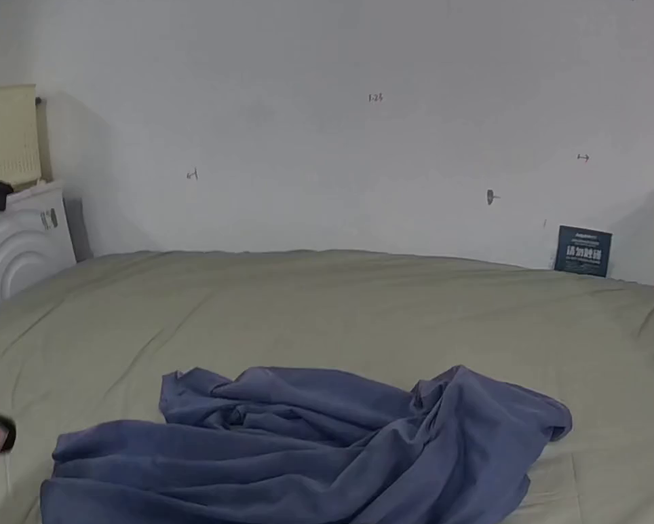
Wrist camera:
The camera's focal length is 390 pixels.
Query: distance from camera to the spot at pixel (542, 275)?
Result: 899mm.
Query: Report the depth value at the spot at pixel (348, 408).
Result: 392mm.
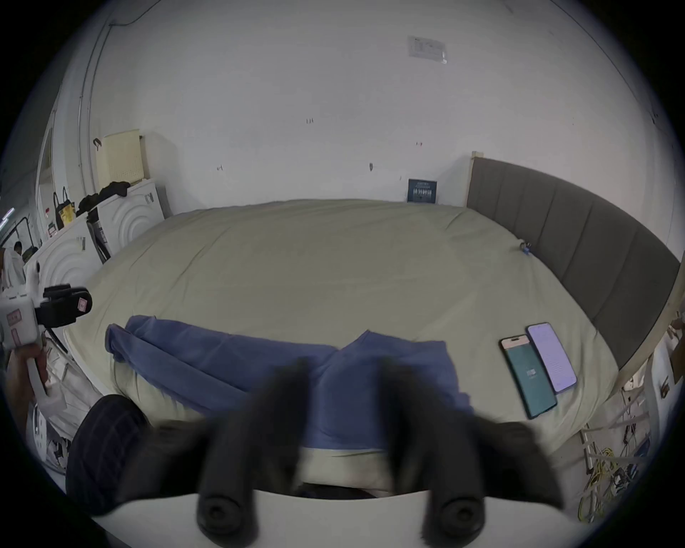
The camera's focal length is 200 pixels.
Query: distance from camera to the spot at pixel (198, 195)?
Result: 1165mm.
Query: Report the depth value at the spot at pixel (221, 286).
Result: 438mm.
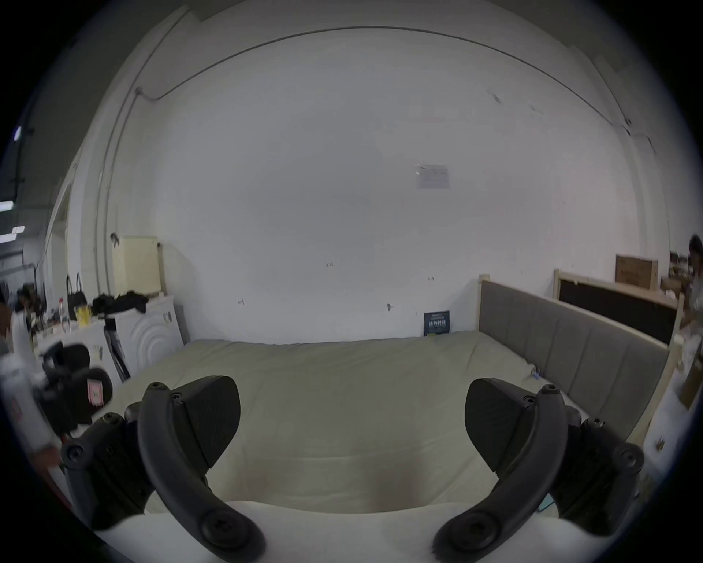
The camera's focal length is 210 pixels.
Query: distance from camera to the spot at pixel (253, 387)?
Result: 747mm.
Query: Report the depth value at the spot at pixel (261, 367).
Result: 915mm.
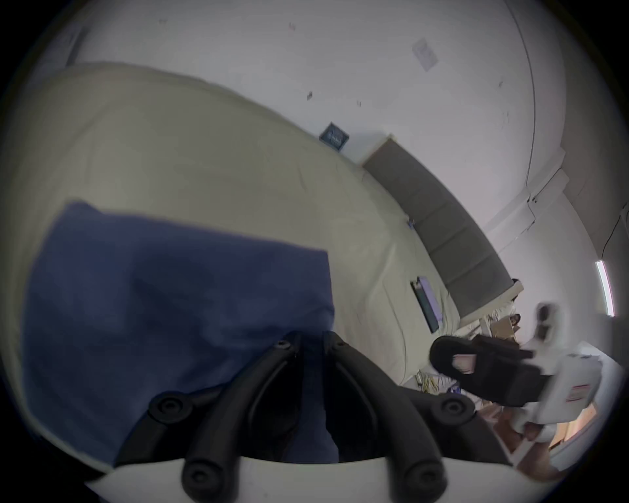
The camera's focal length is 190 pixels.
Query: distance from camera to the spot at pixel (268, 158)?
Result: 340mm.
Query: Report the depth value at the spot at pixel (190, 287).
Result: 126mm.
